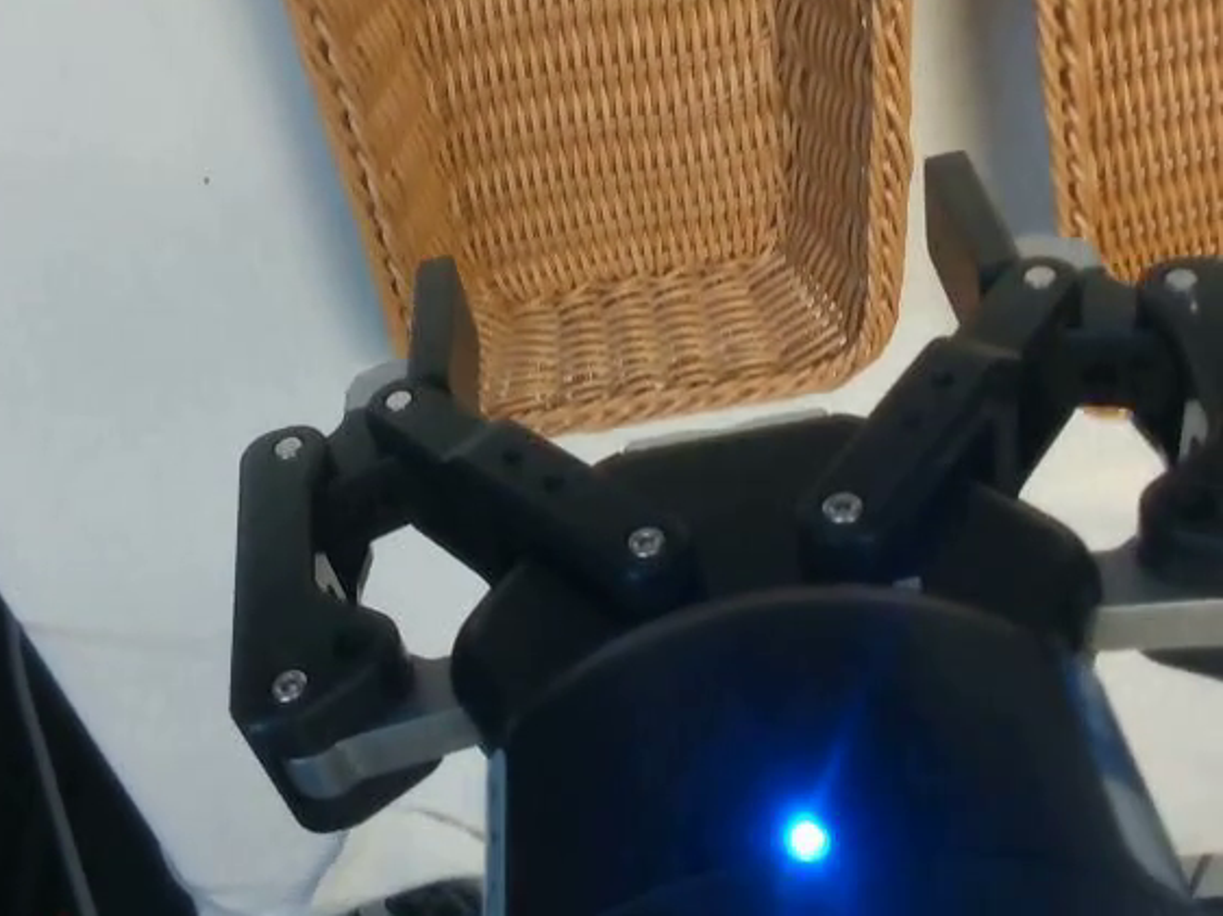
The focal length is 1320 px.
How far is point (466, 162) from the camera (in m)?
0.52
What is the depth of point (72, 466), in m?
0.64
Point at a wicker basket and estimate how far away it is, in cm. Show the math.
Location: (616, 90)
Edges: (336, 151), (908, 151)
Apparent span = 908 − 336 = 572 px
True span ≈ 20.1 cm
Distance from the camera = focal length × true span ÷ apparent span = 1320 × 20.1 ÷ 572 = 46.4 cm
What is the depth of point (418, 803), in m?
0.86
